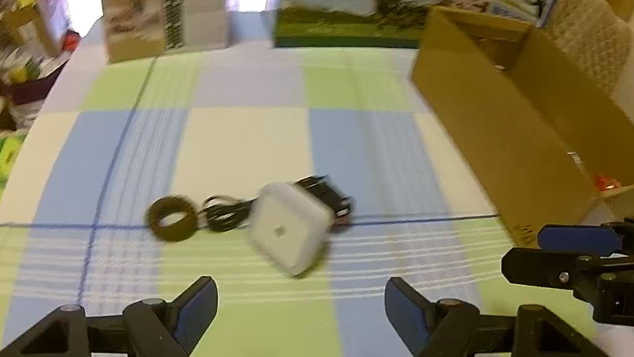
Which should you avoid if you want the smaller object, the white square adapter at (288, 227) or the cardboard box at (516, 121)?
A) the cardboard box B) the white square adapter

A

Which of the cardboard box at (516, 121) or the white square adapter at (288, 227) would leave less free room in a box after being packed?
A) the cardboard box B) the white square adapter

A

Moving the cardboard box at (516, 121) the least distance sideways to touch a side border, which border, left or right, would it touch?
A) left B) right

B

